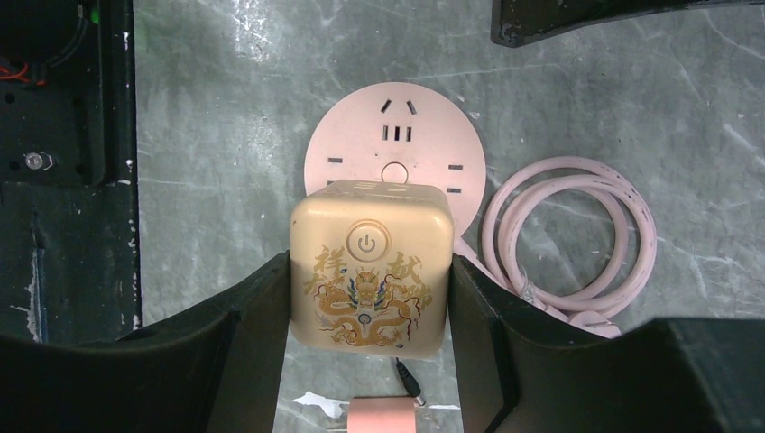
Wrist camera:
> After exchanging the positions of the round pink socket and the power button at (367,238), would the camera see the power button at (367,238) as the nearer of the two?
no
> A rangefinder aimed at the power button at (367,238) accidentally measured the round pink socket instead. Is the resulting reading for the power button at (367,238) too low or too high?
too high
